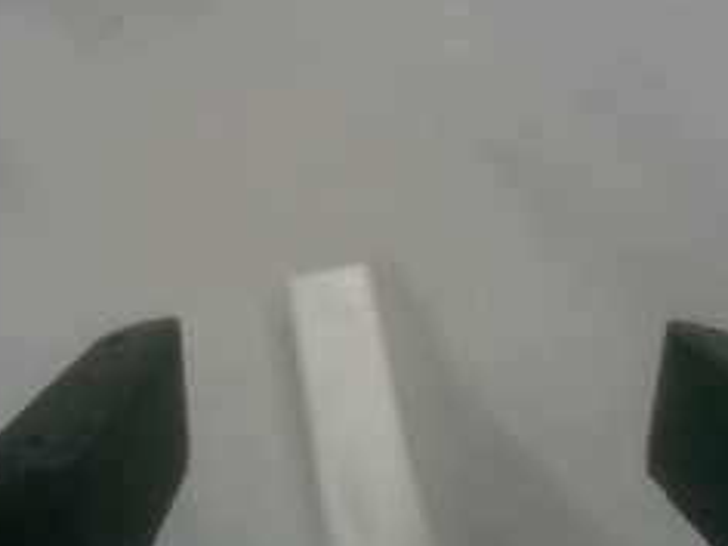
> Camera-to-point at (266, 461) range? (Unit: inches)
roughly 6.1 inches
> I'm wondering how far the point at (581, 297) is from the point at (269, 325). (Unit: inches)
roughly 3.0 inches
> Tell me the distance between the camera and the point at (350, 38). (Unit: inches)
roughly 8.0 inches
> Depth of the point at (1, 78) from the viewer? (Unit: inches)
roughly 8.4 inches
